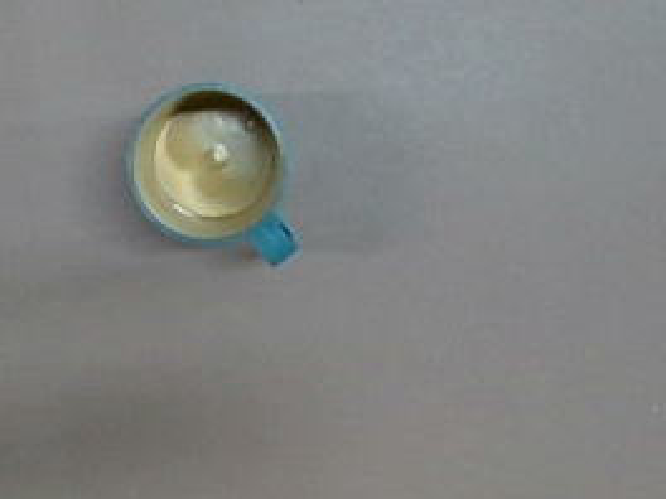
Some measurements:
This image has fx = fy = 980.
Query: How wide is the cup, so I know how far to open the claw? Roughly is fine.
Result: 9 centimeters
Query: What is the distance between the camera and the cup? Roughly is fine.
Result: 60 centimeters
